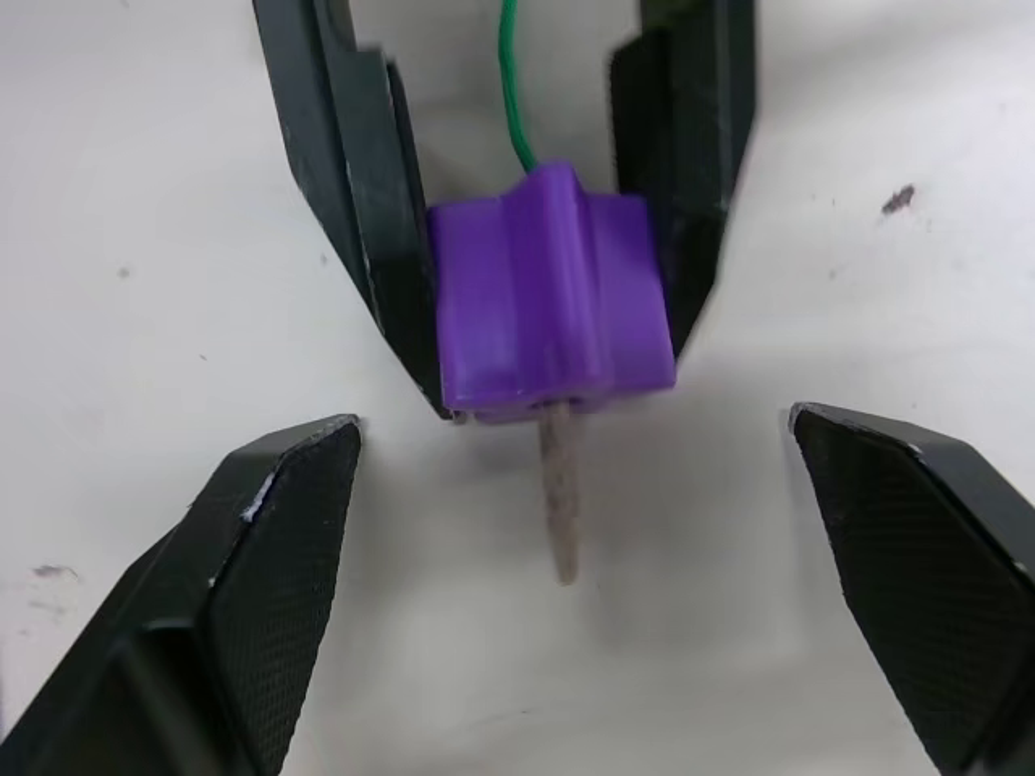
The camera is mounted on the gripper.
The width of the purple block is 1.2 in.
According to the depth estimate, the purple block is 3.1 in from the camera.
